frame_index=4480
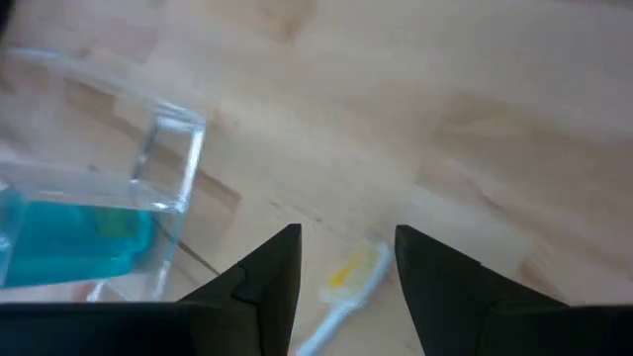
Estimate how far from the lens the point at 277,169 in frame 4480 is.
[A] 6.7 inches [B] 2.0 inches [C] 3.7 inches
[A]
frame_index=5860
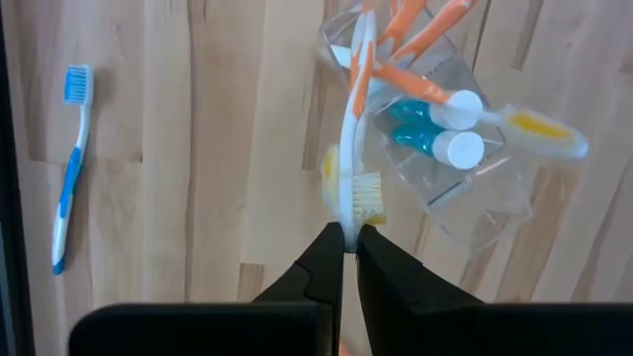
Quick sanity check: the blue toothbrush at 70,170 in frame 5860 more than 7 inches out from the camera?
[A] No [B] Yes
[B]
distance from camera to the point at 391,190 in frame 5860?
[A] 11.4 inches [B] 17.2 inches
[A]
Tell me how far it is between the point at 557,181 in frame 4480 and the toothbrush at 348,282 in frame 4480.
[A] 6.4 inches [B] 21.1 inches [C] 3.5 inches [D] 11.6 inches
[C]
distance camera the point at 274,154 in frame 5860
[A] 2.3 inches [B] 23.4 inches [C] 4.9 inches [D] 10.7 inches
[D]
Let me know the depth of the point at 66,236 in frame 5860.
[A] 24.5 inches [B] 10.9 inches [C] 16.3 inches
[B]
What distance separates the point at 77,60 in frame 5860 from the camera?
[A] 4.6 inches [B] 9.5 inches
[B]
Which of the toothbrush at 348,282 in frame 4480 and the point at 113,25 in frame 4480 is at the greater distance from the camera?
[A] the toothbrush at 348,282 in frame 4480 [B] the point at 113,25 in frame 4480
[B]
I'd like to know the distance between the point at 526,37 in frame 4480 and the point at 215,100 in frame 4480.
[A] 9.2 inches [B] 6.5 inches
[B]
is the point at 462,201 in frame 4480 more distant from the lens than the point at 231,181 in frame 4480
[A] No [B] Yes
[A]
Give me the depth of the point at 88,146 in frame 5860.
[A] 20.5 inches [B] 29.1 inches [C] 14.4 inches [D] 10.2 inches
[D]
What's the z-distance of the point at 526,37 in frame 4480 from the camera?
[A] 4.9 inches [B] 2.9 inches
[A]
